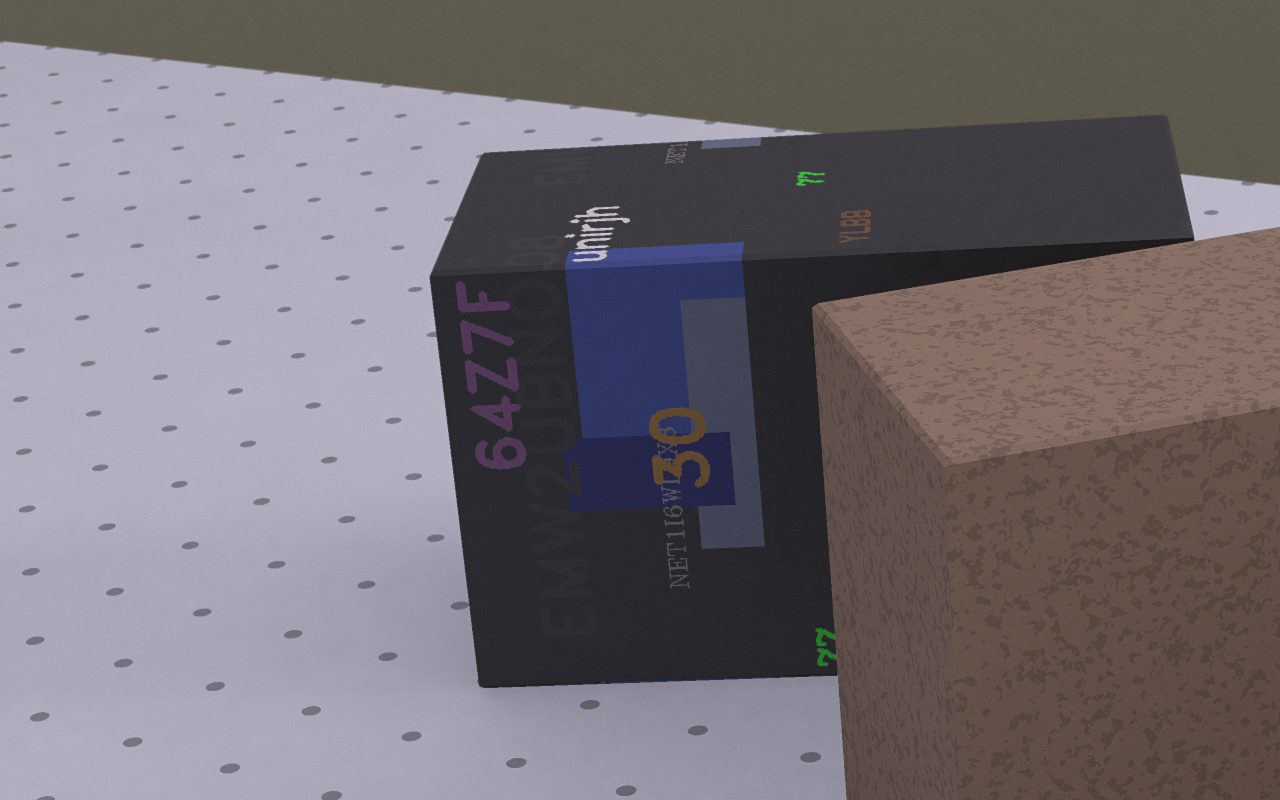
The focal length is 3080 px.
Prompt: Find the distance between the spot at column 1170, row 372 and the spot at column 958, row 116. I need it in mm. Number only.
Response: 2693

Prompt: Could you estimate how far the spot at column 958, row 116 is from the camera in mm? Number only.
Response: 3075

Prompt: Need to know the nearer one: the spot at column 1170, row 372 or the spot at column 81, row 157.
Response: spot at column 1170, row 372

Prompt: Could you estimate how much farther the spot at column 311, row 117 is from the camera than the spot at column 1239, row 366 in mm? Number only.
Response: 457

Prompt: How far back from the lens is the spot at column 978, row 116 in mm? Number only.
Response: 3069

